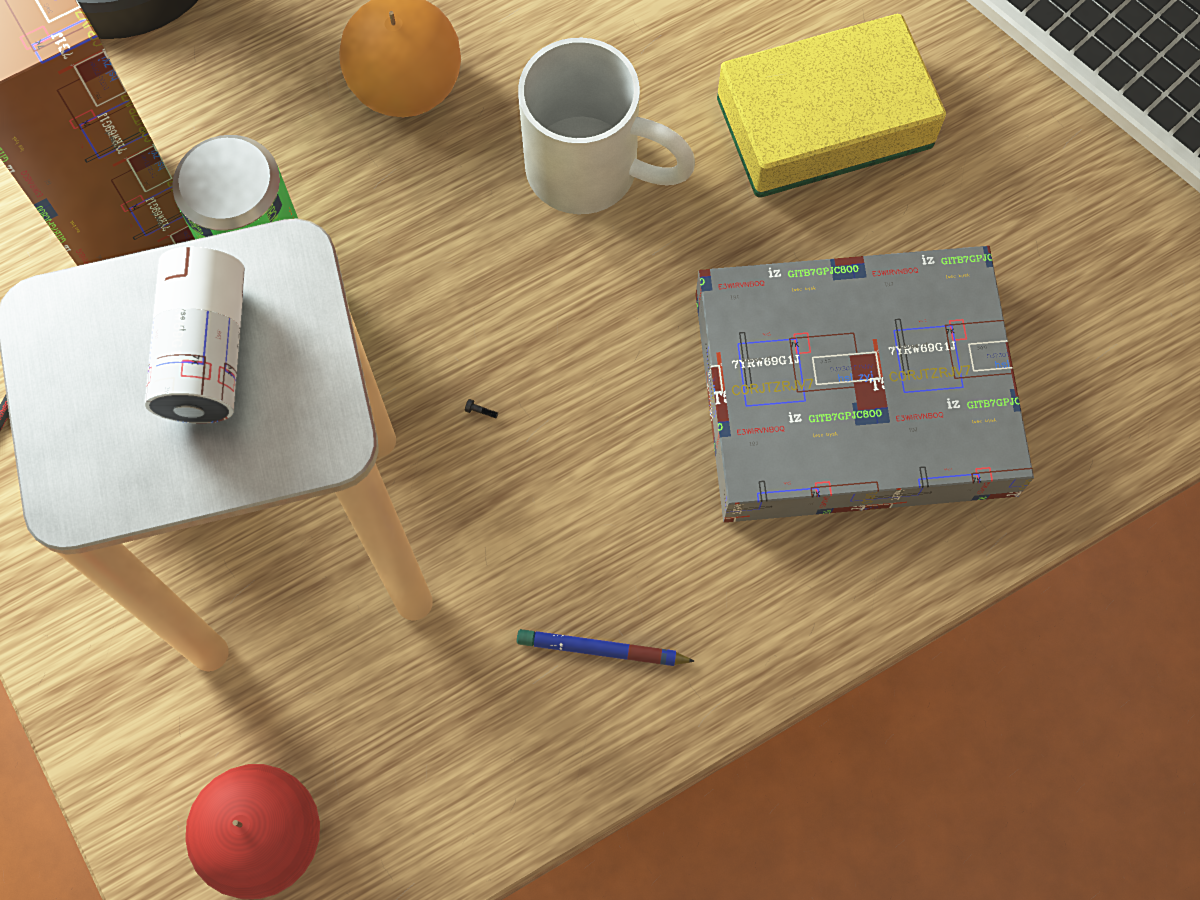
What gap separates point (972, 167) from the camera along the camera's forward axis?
931mm

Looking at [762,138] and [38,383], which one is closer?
[38,383]

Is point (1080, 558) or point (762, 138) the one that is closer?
point (762, 138)

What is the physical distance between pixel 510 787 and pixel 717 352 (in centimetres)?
25.6

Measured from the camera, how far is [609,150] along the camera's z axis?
86.1 centimetres

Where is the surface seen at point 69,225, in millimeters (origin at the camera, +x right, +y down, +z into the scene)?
(-281, -119, 837)

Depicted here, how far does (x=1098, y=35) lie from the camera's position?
3.087 feet

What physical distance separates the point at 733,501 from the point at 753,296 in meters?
0.12

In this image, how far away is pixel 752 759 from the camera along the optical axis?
5.735ft

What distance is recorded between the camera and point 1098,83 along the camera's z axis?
0.93m

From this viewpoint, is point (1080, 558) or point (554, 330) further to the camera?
point (1080, 558)

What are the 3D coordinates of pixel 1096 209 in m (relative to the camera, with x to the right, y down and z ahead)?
(0.290, -0.141, 0.922)

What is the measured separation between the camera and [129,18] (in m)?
0.94

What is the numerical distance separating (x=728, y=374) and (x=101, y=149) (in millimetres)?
344

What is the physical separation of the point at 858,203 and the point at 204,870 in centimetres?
51.4

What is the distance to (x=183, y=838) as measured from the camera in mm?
805

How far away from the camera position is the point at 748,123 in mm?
898

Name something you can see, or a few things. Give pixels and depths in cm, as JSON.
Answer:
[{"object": "mug", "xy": [586, 107], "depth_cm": 92.8}, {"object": "battery", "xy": [195, 335], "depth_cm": 59.6}]
